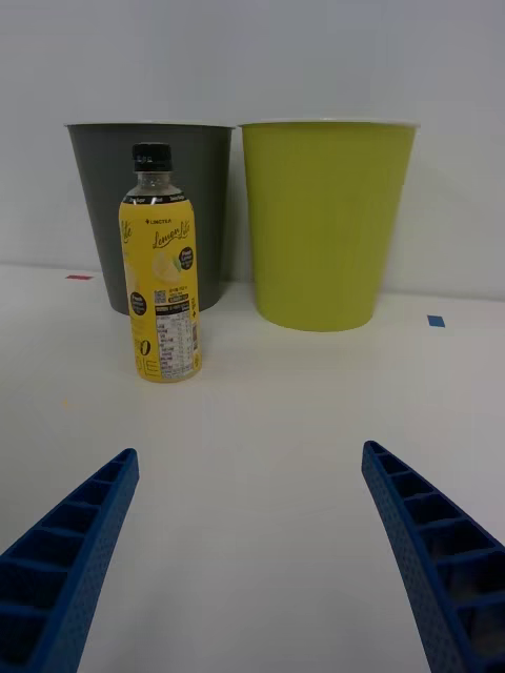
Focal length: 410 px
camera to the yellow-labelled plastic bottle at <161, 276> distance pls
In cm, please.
34.2 centimeters
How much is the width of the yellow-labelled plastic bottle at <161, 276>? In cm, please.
6.0 centimeters
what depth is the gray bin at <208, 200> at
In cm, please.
49.4 centimeters
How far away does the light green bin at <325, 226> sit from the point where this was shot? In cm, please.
44.1 centimeters
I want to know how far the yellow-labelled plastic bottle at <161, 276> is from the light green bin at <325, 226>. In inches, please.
7.7 inches
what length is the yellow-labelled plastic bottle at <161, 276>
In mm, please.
203 millimeters
